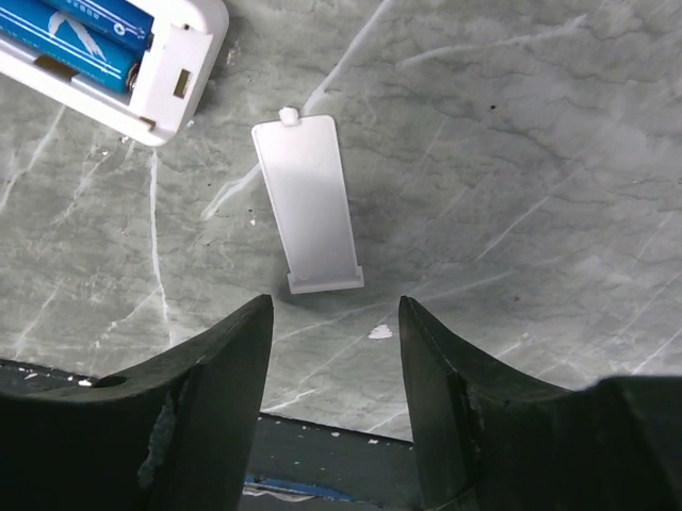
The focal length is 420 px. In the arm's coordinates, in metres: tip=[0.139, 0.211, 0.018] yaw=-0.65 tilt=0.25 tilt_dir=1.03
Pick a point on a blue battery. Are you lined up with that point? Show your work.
Blue battery: at (32, 21)
Going straight down, the gripper lands at: (335, 289)
Offset right in the image ≈ -0.060 m
Offset up in the image ≈ 0.090 m
Image right, in the arm's axes = (cos(yaw), sin(yaw)) = (cos(-0.65), sin(-0.65)) = (0.796, -0.605)
Image up, in the arm's axes = (-sin(yaw), cos(yaw)) = (0.605, 0.796)
Move = offset right × image right + offset up × image up = -0.060 × (0.796, -0.605) + 0.090 × (0.605, 0.796) = (0.007, 0.108) m
Goal = tip + move = (0.139, 0.211) + (0.007, 0.108) = (0.146, 0.319) m
Length of the move = √(0.007² + 0.108²) = 0.108 m
Lined up (within 0.02 m)? 0.108 ≥ 0.02, so no
